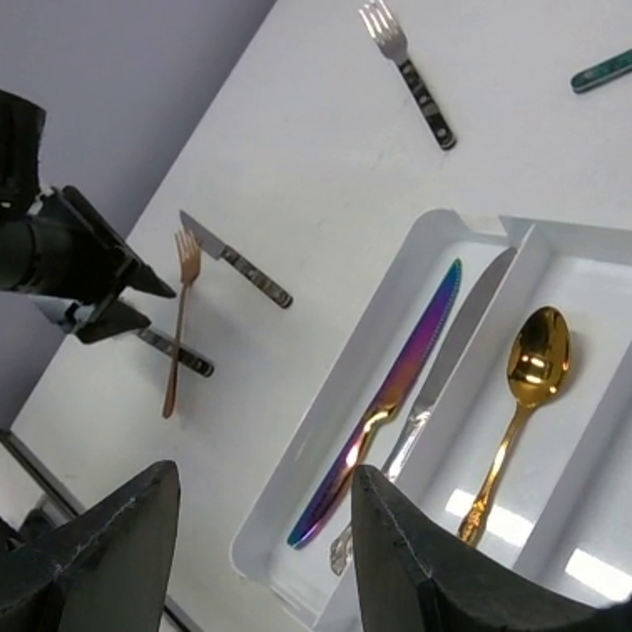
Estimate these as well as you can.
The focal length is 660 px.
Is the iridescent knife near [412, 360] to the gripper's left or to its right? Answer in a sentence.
To reach the iridescent knife near [412, 360], the hand has to go right.
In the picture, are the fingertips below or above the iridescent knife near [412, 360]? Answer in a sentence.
In the picture, the fingertips are below the iridescent knife near [412, 360].
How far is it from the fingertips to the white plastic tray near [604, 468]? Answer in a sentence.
The separation between the fingertips and the white plastic tray near [604, 468] measures 24 centimeters.
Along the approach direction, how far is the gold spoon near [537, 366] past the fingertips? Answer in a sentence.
Looking down the gripper's axis, the fingertips are behind the gold spoon near [537, 366] by 16 centimeters.
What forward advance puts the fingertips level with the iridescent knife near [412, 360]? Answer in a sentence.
Moving straight along its axis, the tool tip reaches the level of the iridescent knife near [412, 360] after 21 centimeters.
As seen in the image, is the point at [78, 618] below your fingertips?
Yes.
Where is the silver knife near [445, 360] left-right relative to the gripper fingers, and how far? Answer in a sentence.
Lining my fingers up with the silver knife near [445, 360] takes a sideways move of 10 centimeters right.
